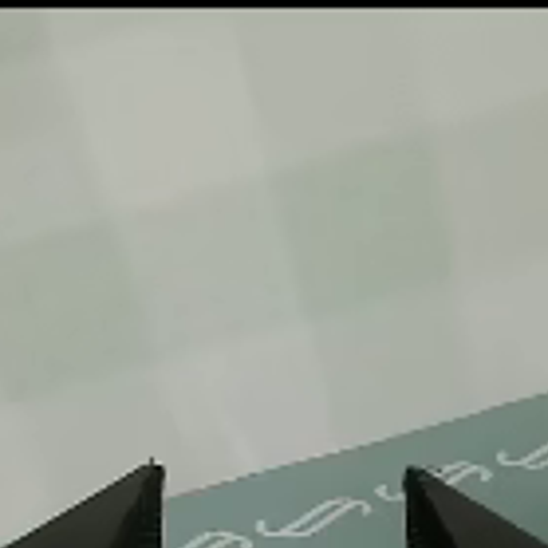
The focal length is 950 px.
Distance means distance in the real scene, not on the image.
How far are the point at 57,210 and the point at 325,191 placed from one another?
0.206 feet

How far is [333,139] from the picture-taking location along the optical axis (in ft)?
0.736

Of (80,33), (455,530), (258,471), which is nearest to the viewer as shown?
(455,530)

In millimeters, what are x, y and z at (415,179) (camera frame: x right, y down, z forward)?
(34, -23, 230)

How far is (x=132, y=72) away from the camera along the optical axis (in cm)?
21.5

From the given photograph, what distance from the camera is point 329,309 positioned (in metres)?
0.238

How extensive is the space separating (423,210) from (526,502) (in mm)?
93

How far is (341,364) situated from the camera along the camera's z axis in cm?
24.3

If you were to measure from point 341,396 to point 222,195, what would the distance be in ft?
0.203

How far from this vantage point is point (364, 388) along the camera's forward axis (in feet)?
0.807

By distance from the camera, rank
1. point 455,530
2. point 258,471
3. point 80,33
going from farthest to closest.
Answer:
point 258,471
point 80,33
point 455,530

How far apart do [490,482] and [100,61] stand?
151 millimetres

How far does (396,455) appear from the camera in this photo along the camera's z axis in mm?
253

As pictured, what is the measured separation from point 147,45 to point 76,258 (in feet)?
0.170

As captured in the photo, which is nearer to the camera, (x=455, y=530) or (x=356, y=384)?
(x=455, y=530)

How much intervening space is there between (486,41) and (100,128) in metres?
0.090

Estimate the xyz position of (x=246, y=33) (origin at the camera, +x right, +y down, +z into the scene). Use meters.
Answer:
(-0.006, -0.053, 0.215)

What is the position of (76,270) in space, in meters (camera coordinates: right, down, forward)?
(-0.047, -0.001, 0.227)

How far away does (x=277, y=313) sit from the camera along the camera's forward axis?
23.7cm

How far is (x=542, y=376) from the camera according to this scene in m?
0.251

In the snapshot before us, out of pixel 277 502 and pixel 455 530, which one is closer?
pixel 455 530

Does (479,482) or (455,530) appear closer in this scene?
(455,530)

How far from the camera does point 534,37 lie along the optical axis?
0.222 meters
